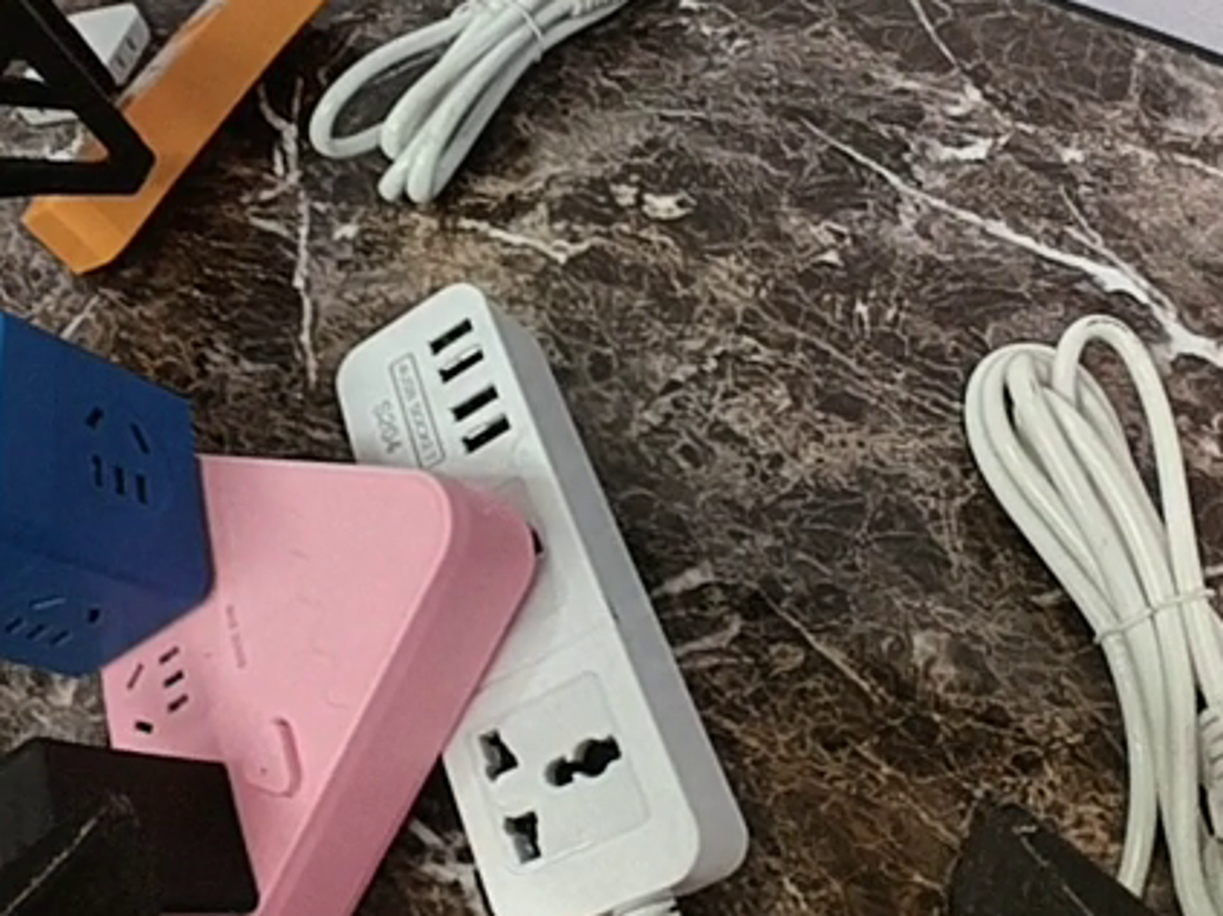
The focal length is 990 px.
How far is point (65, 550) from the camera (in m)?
0.185
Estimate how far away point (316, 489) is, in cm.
21.0
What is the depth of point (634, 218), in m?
0.317
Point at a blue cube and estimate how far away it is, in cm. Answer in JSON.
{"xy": [36, 495], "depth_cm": 18.3}
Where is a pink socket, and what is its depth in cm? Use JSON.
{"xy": [336, 657], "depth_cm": 19.0}
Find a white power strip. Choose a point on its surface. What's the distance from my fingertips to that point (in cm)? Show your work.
Where the fingertips would meet: at (557, 868), depth ≈ 9.4 cm
White power strip: at (539, 628), depth ≈ 20.6 cm
Forward = object depth − fingertip depth = 20.6 − 9.4 = 11.2 cm
Right of the fingertips ≈ -0.3 cm
Down from the fingertips ≈ 0.4 cm
Straight-line distance = √(forward² + right² + down²) = √(11.2² + (-0.3)² + 0.4²) = 11.2 cm
